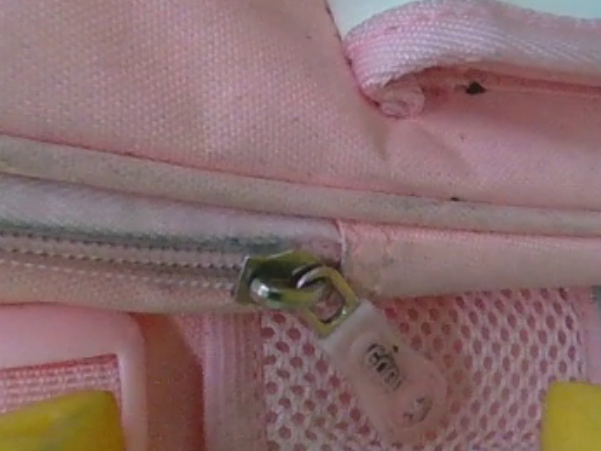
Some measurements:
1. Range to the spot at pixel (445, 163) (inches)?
4.3 in
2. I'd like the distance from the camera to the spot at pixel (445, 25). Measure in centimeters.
10.3 cm
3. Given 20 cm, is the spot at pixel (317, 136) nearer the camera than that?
Yes
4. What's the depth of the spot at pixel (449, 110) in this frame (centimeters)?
11.5 cm
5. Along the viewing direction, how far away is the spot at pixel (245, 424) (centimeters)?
10.4 cm
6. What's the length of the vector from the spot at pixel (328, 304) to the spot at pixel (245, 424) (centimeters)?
2.2 cm
